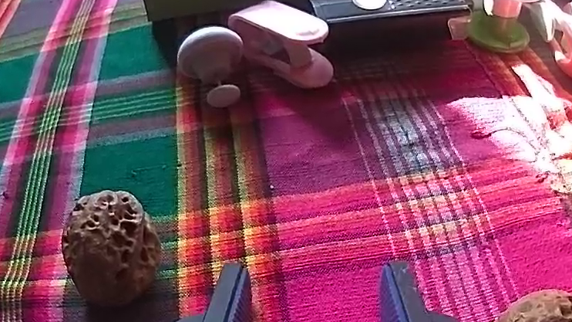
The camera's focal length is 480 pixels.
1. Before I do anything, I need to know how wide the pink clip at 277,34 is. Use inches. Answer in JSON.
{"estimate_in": 1.0}
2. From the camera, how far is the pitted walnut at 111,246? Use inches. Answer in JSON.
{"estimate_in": 4.4}
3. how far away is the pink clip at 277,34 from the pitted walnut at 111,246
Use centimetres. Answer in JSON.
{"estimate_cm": 9.8}
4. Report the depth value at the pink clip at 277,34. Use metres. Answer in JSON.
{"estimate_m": 0.171}
